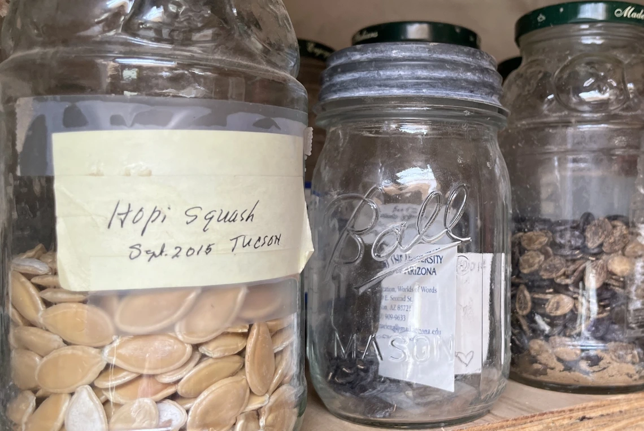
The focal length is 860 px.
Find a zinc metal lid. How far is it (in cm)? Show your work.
Pixel: (413, 73)
Endpoints: (323, 71), (500, 75)
Span in pixels = √((500 - 323)² + (75 - 71)²) = 177 px
Actual span ≈ 7.1 cm
Depth = focal length · actual span / span in pixels = 860 · 7.1 / 177 = 34.5 cm
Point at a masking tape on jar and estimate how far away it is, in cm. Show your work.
Pixel: (178, 209)
Endpoints: (56, 209), (303, 207)
Span in pixels = √((303 - 56)² + (209 - 207)²) = 247 px
Actual span ≈ 8.2 cm
Depth = focal length · actual span / span in pixels = 860 · 8.2 / 247 = 28.6 cm
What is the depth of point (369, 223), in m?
0.364
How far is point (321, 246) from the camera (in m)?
0.378
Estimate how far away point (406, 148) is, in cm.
36.5
